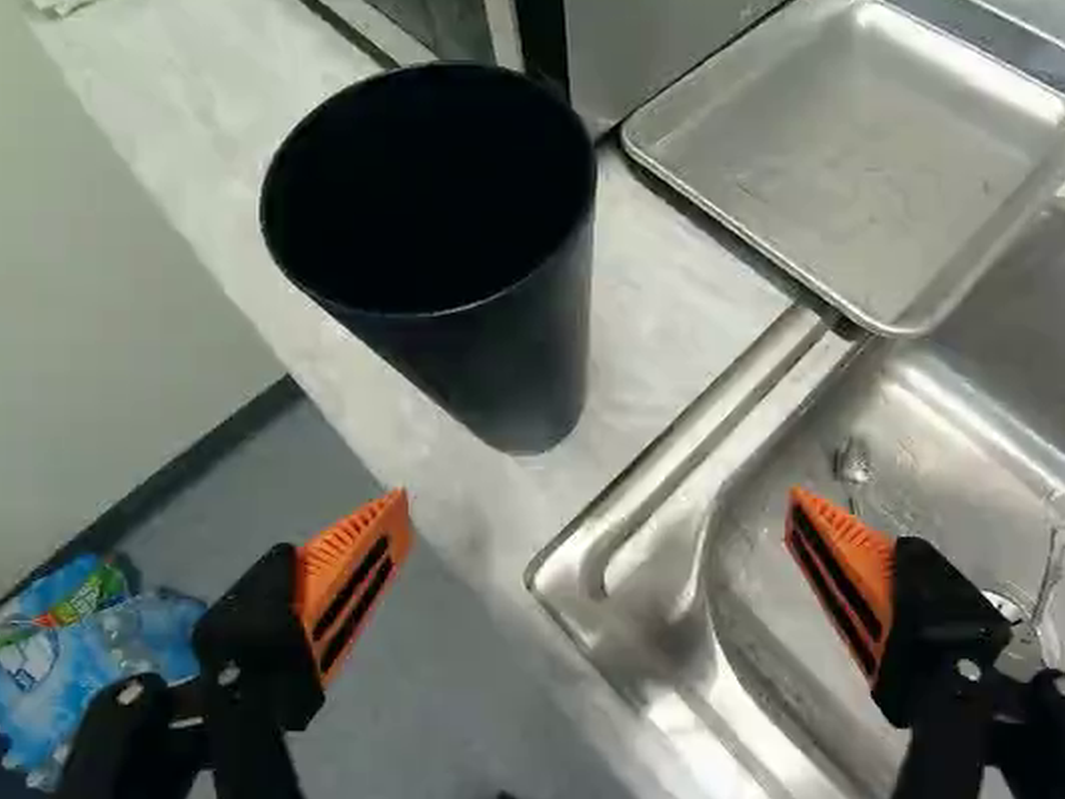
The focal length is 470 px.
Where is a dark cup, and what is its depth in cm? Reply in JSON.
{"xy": [525, 341], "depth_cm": 13.9}
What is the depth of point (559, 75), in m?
0.254
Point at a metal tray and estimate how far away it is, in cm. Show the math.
Location: (859, 151)
Endpoints: (752, 30), (1021, 226)
Size in the image = √((1021 - 752)² + (226 - 30)²) = 333 px
Actual size ≈ 23.6 cm
Distance from the camera = focal length · actual size / size in the image = 470 · 23.6 / 333 = 33.3 cm
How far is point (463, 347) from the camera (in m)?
0.127
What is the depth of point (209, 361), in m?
0.921
